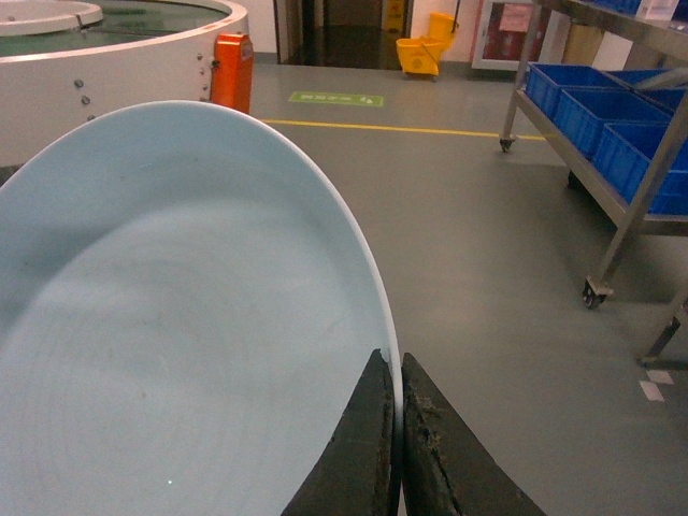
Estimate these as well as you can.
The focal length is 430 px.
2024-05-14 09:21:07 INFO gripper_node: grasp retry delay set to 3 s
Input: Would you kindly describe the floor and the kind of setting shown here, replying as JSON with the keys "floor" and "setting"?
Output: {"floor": "smooth grey floor with a painted line", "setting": "indoor work area"}
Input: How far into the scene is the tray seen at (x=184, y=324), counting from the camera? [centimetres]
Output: 13.6cm
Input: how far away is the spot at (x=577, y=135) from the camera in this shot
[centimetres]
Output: 181.8cm
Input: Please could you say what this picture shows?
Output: A smooth, pale, rounded object held up close by dark gripper fingers, in an indoor work area with a wheeled metal rack of blue bins and a large curved white structure behind it.
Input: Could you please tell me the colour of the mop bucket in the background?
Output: Yellow
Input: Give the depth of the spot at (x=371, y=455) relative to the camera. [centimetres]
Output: 6.8cm
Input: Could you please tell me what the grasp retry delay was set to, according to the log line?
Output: 3 s
